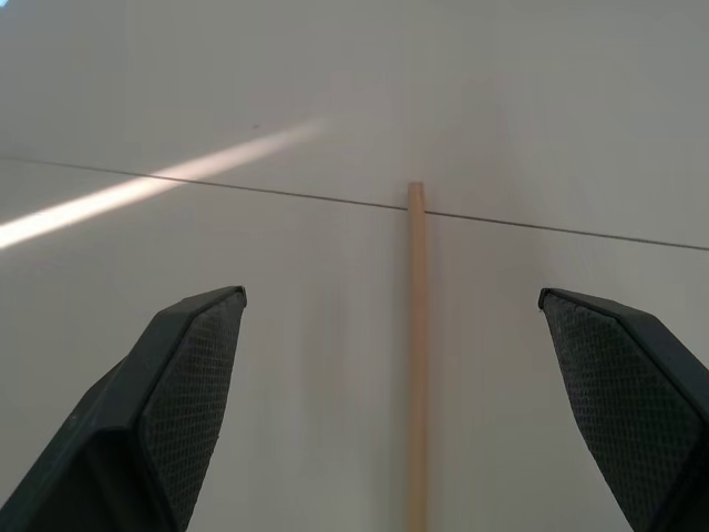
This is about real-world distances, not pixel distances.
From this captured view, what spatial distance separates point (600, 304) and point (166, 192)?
19.5 centimetres

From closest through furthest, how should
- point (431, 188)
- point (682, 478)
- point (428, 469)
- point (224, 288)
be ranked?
1. point (682, 478)
2. point (224, 288)
3. point (428, 469)
4. point (431, 188)

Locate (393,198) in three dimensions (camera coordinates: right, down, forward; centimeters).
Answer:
(1.8, -3.2, 20.2)

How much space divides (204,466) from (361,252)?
126mm

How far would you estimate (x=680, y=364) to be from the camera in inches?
2.52

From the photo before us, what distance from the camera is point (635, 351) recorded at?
6.8 centimetres

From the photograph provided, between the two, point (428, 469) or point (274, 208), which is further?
point (274, 208)

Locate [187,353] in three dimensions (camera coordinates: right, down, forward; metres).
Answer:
(-0.027, 0.014, 0.070)

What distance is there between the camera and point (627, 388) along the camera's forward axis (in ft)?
0.232

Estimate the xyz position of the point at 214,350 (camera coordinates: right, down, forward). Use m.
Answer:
(-0.026, 0.015, 0.082)

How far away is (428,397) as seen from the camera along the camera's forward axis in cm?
16.1

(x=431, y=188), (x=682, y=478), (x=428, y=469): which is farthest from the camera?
(x=431, y=188)

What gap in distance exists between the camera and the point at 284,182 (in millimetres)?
211

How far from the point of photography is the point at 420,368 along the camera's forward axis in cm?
16.5

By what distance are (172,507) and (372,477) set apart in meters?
0.099

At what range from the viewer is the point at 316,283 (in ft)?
0.608

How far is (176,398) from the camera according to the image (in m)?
0.065

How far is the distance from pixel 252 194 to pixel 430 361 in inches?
4.45

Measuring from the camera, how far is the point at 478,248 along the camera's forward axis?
188 mm

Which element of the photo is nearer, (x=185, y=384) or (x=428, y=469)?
(x=185, y=384)

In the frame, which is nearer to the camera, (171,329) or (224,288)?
(171,329)

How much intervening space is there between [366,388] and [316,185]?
0.098 m

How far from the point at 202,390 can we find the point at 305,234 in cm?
12.8
